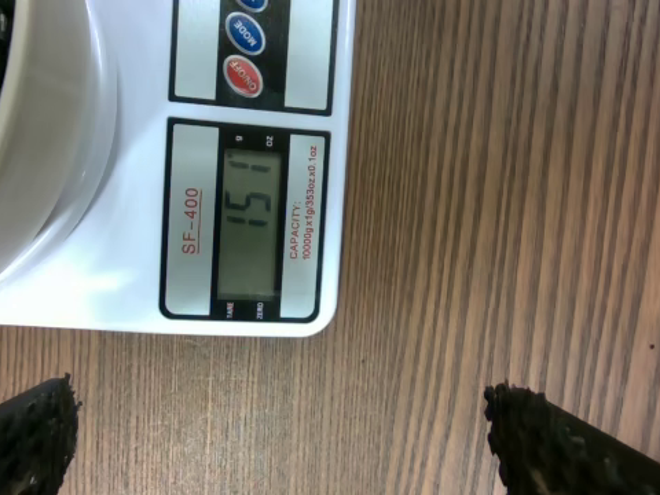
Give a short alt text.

White digital scale on a wood-grain surface

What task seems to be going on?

Something in a white container is being weighed on a digital scale.

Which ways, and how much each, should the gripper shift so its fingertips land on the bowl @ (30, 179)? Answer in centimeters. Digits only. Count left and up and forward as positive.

[+5.3, +4.5, +1.6]

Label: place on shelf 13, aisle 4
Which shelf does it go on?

Shelf 13

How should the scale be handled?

Keep it level and don't press down hard

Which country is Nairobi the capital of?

Kenya

